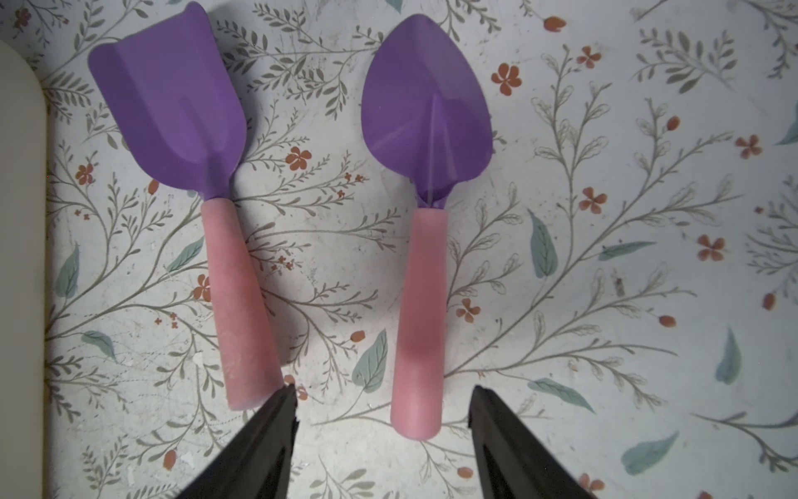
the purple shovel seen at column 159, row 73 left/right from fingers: left 132 mm
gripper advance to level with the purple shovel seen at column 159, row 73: 120 mm
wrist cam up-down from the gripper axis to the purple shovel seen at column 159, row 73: up 98 mm
